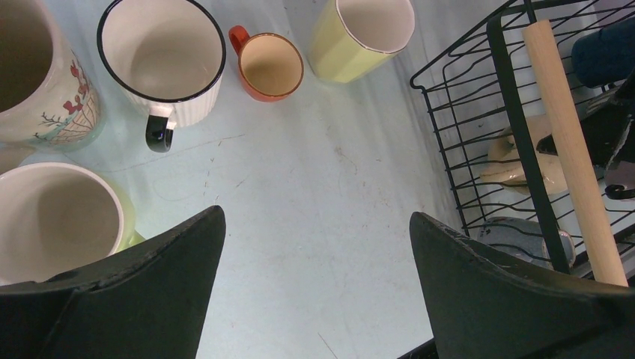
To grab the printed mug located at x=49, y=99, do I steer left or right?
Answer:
left
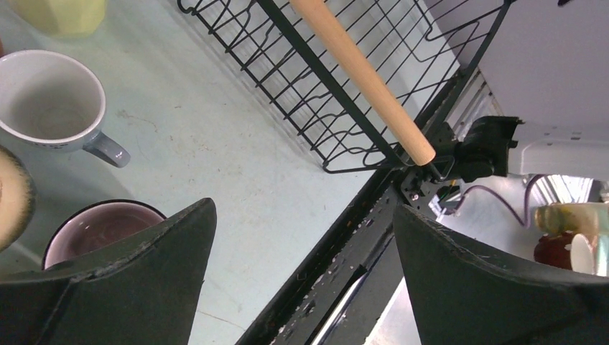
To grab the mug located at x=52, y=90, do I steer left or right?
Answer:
left
